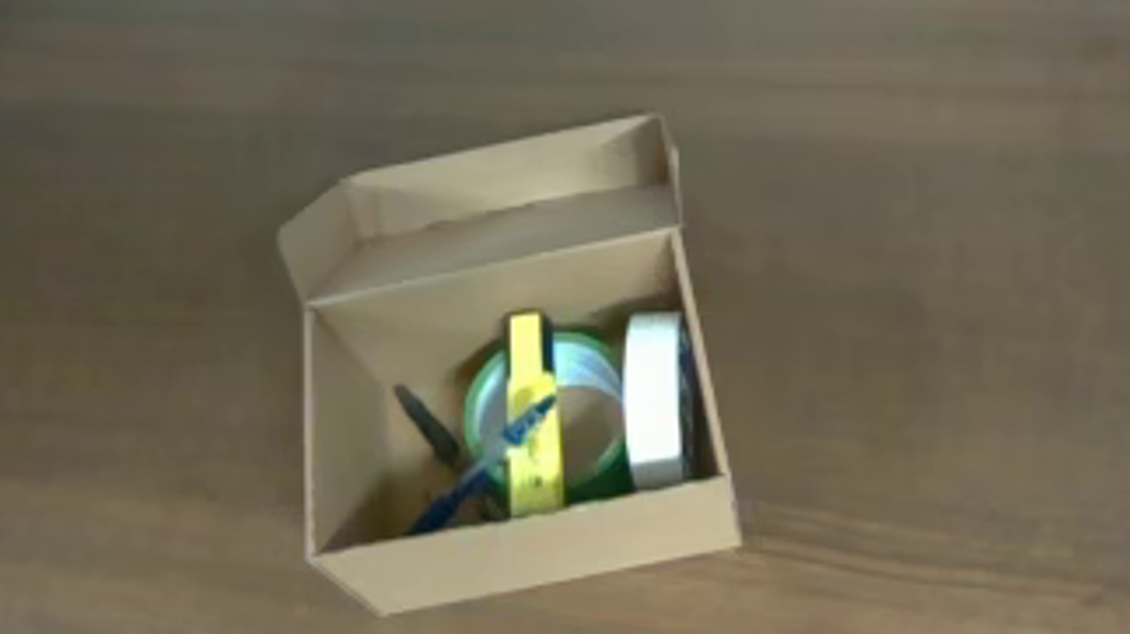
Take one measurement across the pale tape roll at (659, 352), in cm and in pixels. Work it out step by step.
Real size ≈ 8.4 cm
Opposite edges: (657, 313), (657, 488)
Size in the image = 488 - 313 = 175 px
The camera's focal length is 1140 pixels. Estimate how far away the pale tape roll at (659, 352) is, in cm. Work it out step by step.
Depth = focal length · real size / size in the image = 1140 · 8.4 / 175 = 54.7 cm
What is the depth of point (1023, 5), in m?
0.73
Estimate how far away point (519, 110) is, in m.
0.74
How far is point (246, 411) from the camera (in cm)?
66.3
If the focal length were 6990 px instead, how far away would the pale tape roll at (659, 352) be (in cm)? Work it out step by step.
Depth = focal length · real size / size in the image = 6990 · 8.4 / 175 = 335.5 cm
